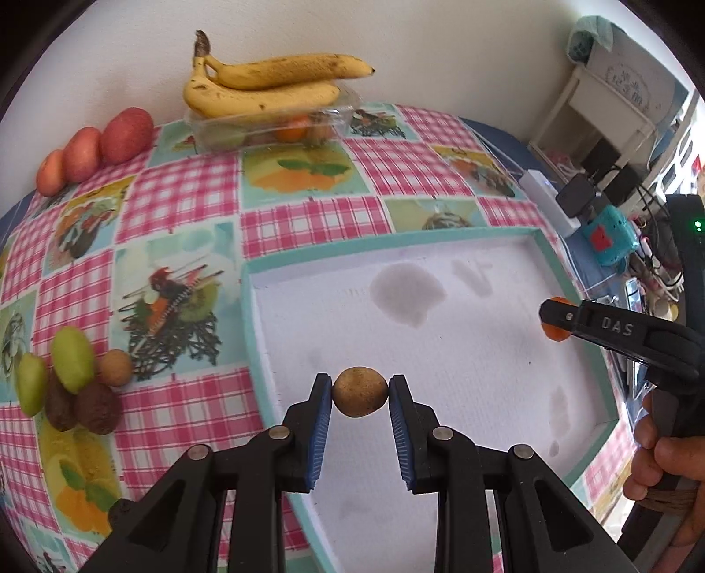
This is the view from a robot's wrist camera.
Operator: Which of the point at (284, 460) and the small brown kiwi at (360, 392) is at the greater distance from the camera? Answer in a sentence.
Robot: Measured from the camera, the farther of the point at (284, 460) and the small brown kiwi at (360, 392) is the small brown kiwi at (360, 392).
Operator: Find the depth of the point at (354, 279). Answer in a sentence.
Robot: From the lens, the point at (354, 279) is about 19.1cm away.
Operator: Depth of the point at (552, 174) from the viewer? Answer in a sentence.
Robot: As far as I can tell, the point at (552, 174) is 40.7cm from the camera.
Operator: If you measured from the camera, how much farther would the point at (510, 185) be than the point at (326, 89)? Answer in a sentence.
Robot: The camera's distance to the point at (510, 185) is greater than its distance to the point at (326, 89) by 9.1cm.
